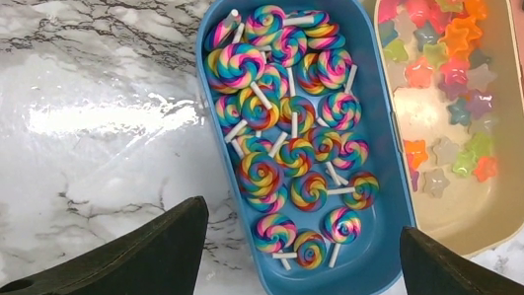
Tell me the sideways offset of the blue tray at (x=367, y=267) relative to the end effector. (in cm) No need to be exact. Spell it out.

Right four centimetres

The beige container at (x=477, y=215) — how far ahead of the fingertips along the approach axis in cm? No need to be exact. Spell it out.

Nine centimetres

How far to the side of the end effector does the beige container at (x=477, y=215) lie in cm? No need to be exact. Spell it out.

Right thirteen centimetres

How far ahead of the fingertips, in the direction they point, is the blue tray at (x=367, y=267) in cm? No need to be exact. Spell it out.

Five centimetres

